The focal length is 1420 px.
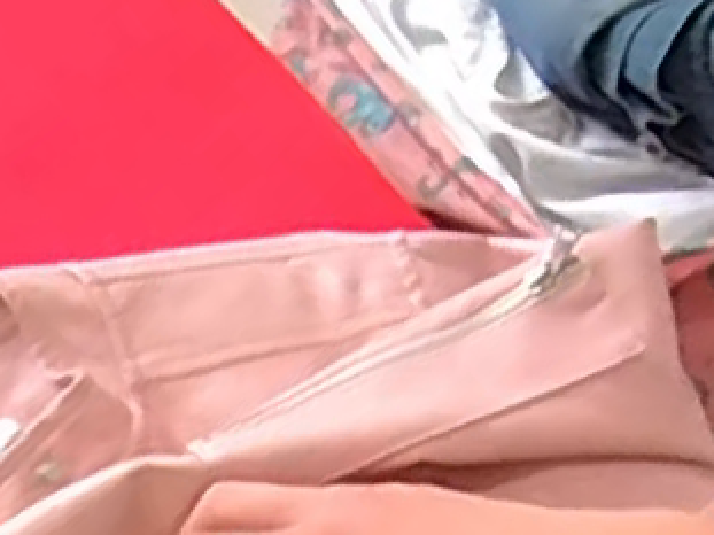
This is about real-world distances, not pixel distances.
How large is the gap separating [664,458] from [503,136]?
308 millimetres

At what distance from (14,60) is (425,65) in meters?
0.253

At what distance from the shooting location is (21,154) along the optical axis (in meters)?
0.710

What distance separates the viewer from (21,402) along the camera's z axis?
61.5cm

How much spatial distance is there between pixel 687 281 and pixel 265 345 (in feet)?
0.940

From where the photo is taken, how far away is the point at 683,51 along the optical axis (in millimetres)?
729

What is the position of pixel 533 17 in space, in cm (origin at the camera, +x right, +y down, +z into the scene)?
(10.2, -14.3, 81.9)

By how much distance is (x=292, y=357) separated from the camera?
23.73 inches

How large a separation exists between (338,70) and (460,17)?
88 mm

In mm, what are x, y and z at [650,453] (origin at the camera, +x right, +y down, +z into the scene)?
(116, 73, 551)

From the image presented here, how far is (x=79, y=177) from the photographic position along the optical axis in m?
0.703

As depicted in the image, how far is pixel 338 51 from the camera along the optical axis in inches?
37.15

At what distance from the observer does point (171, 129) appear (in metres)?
0.735

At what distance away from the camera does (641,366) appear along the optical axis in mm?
563

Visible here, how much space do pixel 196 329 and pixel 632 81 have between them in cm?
28.1

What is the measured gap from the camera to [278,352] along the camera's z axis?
60.5 cm

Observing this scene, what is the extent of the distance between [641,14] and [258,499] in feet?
1.233

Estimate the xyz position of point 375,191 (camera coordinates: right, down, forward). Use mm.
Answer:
(10, -38, 726)
